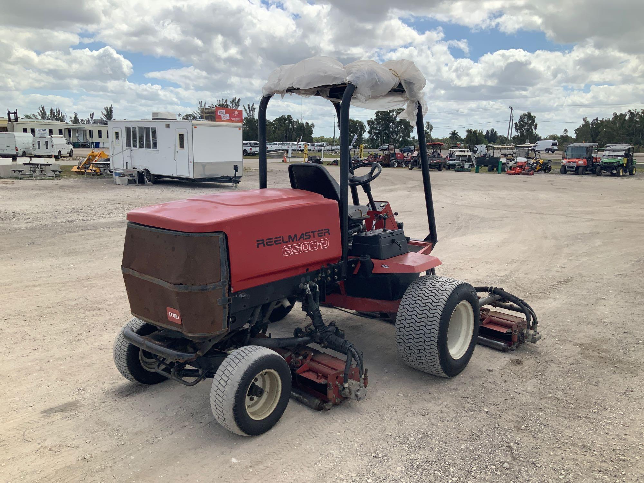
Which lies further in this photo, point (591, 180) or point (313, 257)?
point (591, 180)

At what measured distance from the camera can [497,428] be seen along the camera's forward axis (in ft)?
12.4

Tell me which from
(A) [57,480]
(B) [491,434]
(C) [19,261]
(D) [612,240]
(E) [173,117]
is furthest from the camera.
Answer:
(E) [173,117]

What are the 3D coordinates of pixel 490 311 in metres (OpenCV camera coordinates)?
(1.88, 0.78, 5.61)

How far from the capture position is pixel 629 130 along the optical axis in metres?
79.5

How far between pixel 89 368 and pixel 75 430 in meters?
1.09

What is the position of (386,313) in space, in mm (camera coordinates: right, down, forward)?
(674, 756, 5262)

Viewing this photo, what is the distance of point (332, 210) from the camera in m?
4.17

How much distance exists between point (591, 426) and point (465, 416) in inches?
36.9

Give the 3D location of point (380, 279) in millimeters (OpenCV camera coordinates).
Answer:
(557, 360, 4805)

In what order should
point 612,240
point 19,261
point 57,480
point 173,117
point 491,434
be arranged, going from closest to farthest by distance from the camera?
point 57,480
point 491,434
point 19,261
point 612,240
point 173,117

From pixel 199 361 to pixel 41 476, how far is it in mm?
1191

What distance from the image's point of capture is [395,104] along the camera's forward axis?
5.15m

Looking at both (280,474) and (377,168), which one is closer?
(280,474)

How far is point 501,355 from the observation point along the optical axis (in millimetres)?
5109

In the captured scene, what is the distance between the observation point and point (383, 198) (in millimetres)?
18641

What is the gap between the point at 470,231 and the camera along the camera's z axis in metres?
12.0

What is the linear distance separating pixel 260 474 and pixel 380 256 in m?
2.15

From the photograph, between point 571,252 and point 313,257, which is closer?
point 313,257

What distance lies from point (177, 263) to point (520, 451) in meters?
2.71

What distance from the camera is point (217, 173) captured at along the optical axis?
67.3 feet

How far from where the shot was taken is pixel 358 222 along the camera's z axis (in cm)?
477

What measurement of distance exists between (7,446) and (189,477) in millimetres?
1361
